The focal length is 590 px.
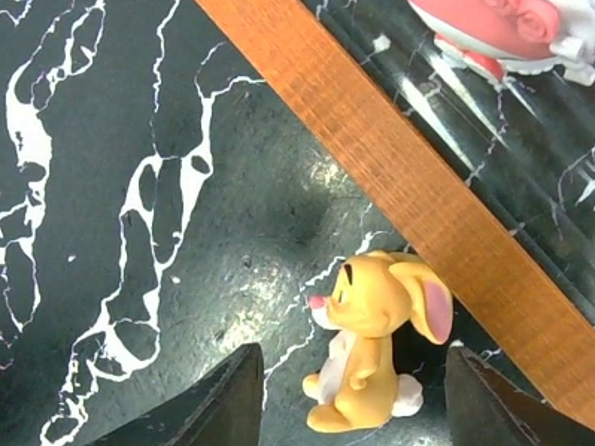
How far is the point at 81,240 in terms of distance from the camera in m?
0.203

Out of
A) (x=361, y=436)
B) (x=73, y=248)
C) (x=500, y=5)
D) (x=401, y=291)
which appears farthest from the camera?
(x=73, y=248)

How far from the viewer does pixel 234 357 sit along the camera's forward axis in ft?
0.429

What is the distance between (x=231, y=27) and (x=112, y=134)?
0.062m

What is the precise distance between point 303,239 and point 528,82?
0.254ft

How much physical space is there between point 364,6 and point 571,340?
107 mm

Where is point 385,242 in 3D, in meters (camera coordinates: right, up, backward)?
(0.026, -0.006, -0.170)

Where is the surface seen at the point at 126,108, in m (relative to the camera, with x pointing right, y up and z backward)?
(-0.054, 0.036, -0.196)

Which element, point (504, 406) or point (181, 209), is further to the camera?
point (181, 209)

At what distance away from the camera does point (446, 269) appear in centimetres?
14.1

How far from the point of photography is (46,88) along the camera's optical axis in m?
0.205

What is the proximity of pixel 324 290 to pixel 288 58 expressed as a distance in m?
0.067

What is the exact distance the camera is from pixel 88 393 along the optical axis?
0.670 feet

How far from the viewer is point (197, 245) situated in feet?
0.621

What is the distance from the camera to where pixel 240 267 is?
7.27 inches

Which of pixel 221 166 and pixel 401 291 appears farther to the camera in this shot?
pixel 221 166

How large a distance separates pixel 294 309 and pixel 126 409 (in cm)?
7.1

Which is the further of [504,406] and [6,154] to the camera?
[6,154]

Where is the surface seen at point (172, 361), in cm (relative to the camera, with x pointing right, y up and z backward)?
(-4.1, -4.6, -19.3)

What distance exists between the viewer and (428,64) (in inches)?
6.46

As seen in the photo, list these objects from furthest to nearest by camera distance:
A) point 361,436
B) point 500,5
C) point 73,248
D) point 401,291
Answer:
point 73,248
point 361,436
point 401,291
point 500,5

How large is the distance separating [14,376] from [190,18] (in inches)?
5.42

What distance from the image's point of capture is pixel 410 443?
0.553 feet
